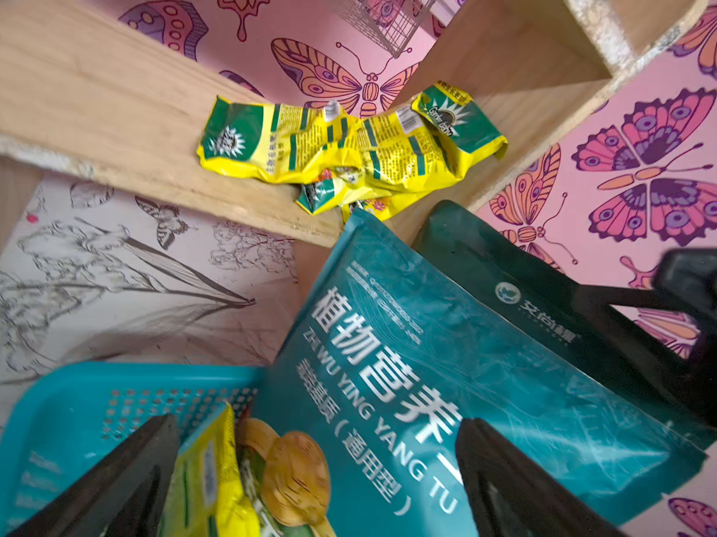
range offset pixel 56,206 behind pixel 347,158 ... 9 cm
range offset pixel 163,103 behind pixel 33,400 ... 6 cm
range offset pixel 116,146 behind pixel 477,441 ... 9 cm
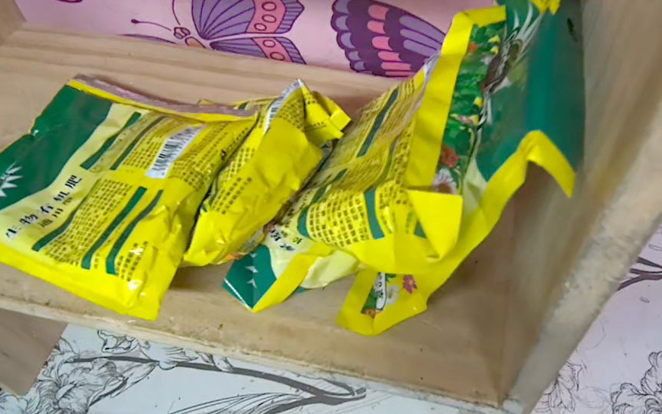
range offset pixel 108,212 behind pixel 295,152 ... 4 cm
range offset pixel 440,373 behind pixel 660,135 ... 14 cm
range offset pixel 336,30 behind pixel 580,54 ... 40 cm
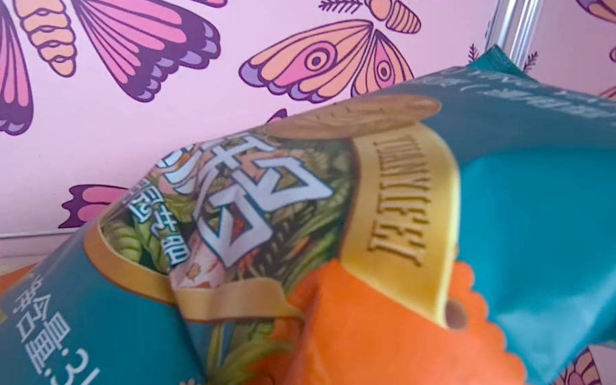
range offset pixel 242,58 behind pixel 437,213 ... 32 cm
